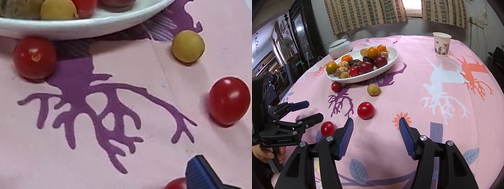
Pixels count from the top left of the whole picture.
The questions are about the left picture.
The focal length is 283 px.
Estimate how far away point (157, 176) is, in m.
0.149
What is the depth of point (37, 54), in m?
0.177
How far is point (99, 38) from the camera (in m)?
0.221
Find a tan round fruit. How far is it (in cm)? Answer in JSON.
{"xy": [186, 47], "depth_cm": 20.3}
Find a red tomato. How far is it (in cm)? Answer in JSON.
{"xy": [34, 58], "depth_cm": 17.6}
